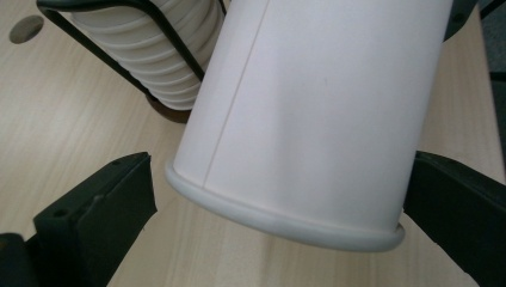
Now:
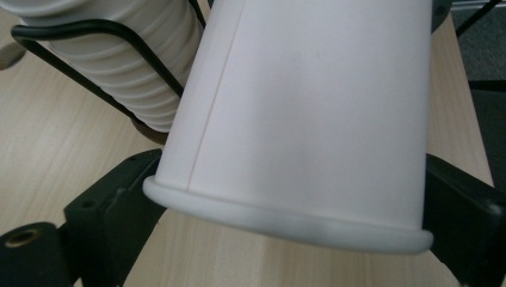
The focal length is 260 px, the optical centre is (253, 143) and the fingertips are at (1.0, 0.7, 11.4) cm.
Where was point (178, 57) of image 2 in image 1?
[196, 34]
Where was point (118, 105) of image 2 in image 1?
[134, 81]
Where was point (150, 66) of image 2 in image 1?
[170, 42]
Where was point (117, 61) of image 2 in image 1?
[137, 36]
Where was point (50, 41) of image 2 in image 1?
[72, 12]
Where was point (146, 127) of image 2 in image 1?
[160, 104]
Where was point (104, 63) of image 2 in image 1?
[124, 37]
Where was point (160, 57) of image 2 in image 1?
[179, 33]
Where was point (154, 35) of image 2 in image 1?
[175, 9]
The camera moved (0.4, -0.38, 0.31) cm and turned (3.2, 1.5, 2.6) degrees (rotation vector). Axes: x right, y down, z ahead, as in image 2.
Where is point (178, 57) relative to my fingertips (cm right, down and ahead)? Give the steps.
Same point in image 1: (196, 34)
Lens distortion: small
Corrected for the turn = (196, 34) rotated by (-3.2, -1.5, -2.6) degrees = (186, 53)
Shift in x = 186 - 178 = 8 px, too small to triangulate
Depth: about 16.8 cm
Right of the camera = (x - centre x) * depth / focal length = (178 - 253) * 16.8 / 260 = -4.8 cm
Down from the camera = (y - centre y) * depth / focal length = (57 - 143) * 16.8 / 260 = -5.6 cm
Offset = (right, down, depth) - fingertips = (-4.8, -5.6, 16.8) - (1.0, 0.7, 11.4) = (-5.8, -6.3, 5.4) cm
Is that point where the fingertips would close? no
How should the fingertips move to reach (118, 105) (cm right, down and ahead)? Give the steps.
Same point in image 1: (134, 81)
Lens distortion: small
Corrected for the turn = (134, 81) rotated by (-3.2, -1.5, -2.6) degrees = (125, 101)
Shift in x = 125 - 118 = 7 px, too small to triangulate
Depth: about 20.8 cm
Right of the camera = (x - centre x) * depth / focal length = (118 - 253) * 20.8 / 260 = -10.8 cm
Down from the camera = (y - centre y) * depth / focal length = (105 - 143) * 20.8 / 260 = -3.0 cm
Offset = (right, down, depth) - fingertips = (-10.8, -3.0, 20.8) - (1.0, 0.7, 11.4) = (-11.8, -3.7, 9.4) cm
Is that point where the fingertips would close? no
